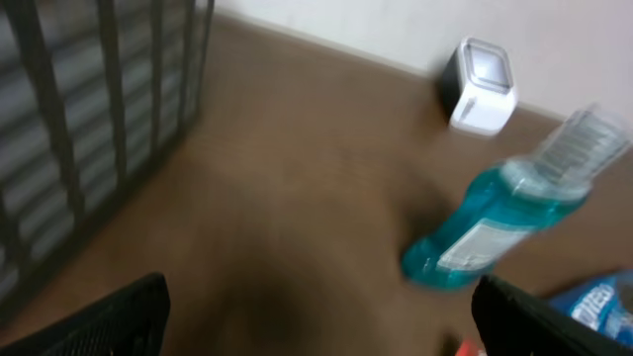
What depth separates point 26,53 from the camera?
109mm

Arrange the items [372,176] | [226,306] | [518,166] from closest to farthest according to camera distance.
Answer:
[518,166]
[226,306]
[372,176]

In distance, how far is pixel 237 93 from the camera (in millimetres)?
398

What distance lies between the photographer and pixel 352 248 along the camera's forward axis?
28.6 cm

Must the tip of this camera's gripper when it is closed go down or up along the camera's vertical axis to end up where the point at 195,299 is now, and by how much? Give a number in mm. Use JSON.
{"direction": "down", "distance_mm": 50}

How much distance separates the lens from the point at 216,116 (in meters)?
0.358

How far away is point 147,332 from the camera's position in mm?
88

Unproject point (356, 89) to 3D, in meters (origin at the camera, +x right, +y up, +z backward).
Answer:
(0.058, 0.134, -0.486)

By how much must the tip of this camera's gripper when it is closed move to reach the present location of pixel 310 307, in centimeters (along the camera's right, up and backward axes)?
(-0.5, -6.2, -14.4)

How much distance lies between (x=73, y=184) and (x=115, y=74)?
0.207 ft

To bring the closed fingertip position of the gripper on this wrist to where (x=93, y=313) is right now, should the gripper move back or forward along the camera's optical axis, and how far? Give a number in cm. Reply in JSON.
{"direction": "back", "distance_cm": 2.6}

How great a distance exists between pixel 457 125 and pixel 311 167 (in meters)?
0.265

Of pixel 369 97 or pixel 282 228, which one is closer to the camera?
pixel 282 228

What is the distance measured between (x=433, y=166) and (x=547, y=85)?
36.1 cm

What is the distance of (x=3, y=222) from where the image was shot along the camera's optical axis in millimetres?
135

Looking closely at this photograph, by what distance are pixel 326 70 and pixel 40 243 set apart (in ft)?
1.383

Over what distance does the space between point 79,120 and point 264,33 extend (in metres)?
0.441

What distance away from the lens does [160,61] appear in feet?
0.641

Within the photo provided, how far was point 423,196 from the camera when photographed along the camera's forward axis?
361 millimetres

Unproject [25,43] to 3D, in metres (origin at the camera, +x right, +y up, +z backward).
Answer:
(-0.099, 0.046, -0.107)

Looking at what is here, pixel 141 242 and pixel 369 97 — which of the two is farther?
pixel 369 97

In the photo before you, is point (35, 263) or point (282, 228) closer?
point (35, 263)

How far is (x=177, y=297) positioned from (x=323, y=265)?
0.368 ft

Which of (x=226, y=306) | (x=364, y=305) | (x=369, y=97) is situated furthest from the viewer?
(x=369, y=97)

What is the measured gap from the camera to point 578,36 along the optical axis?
0.519 meters

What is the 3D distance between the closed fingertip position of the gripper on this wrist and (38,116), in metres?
0.128

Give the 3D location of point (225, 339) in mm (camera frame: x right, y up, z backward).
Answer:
(-61, -106, -209)
